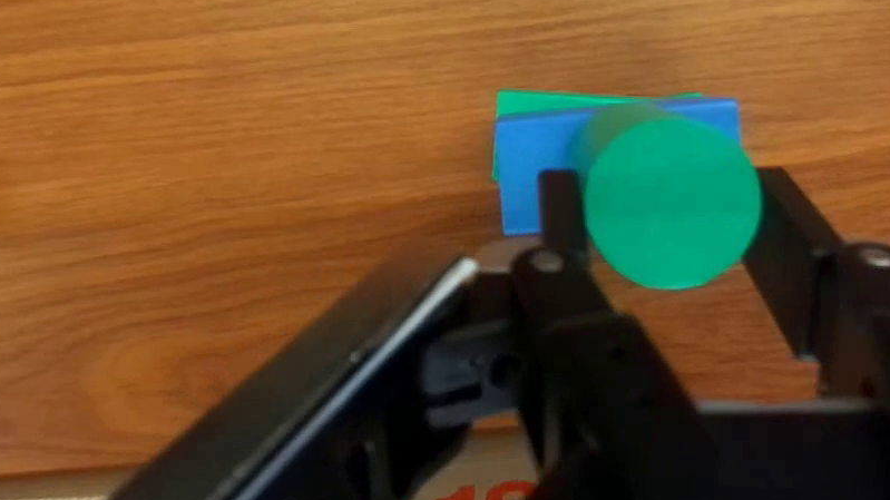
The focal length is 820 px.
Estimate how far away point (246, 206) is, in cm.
31.6
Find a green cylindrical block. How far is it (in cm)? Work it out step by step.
Pixel: (666, 170)
Endpoints: (585, 211), (755, 173)
Apparent size = sqrt((755 - 585)^2 + (211 - 173)^2) = 174 px
Actual size ≈ 3.2 cm
Depth = focal length * actual size / apparent size = 820 * 3.2 / 174 = 15.1 cm
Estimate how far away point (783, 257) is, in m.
0.150
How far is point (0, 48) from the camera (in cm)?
31.3
